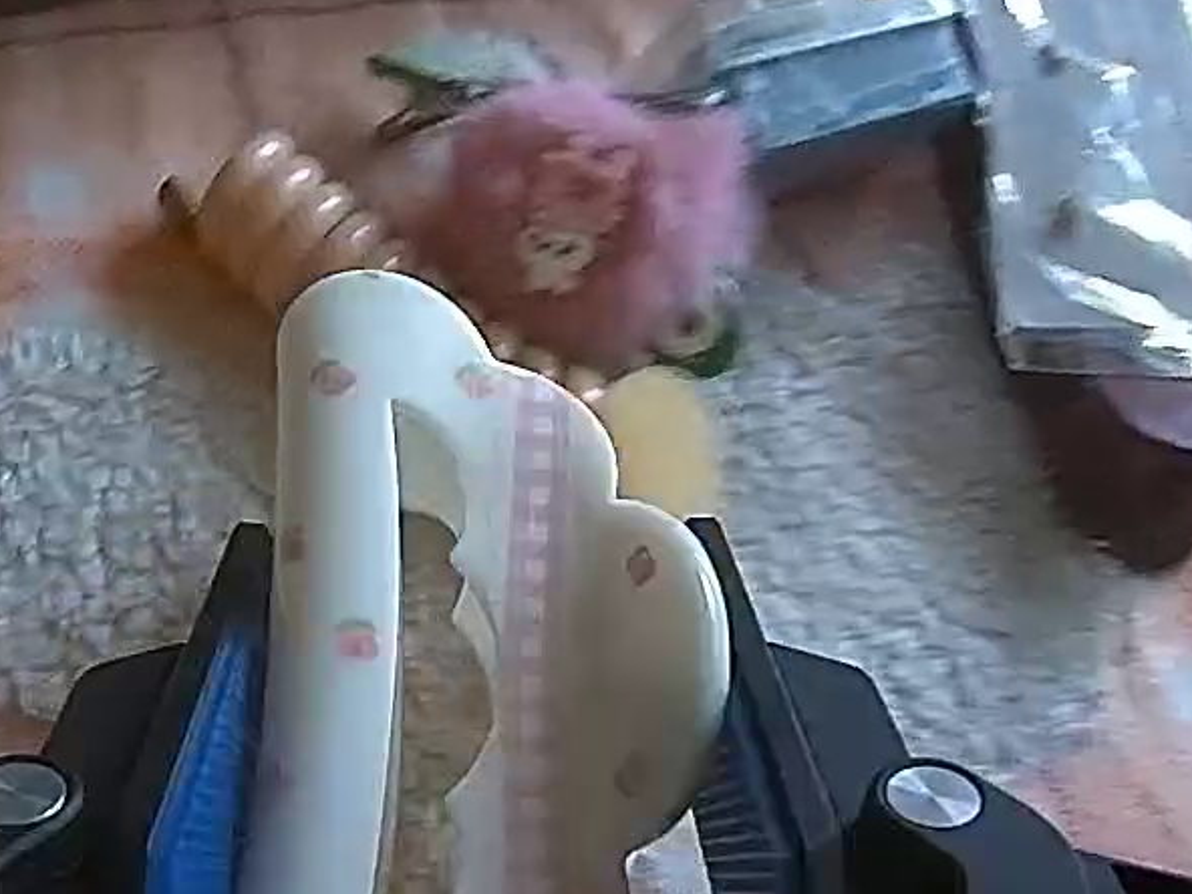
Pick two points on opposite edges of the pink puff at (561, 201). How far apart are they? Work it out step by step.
Real span ≈ 3.8 cm
Edge pixels: (445, 154), (734, 271)
Span in the image = √((734 − 445)² + (271 − 154)²) = 312 px
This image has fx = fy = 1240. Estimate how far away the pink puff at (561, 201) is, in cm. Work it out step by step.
Distance = focal length × real span ÷ span in the image = 1240 × 3.8 ÷ 312 = 15.1 cm
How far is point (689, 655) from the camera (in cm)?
9.7
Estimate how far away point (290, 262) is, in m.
0.149
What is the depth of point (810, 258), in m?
0.175
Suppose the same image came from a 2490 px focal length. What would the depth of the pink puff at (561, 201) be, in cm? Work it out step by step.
Distance = focal length × real span ÷ span in the image = 2490 × 3.8 ÷ 312 = 30.3 cm
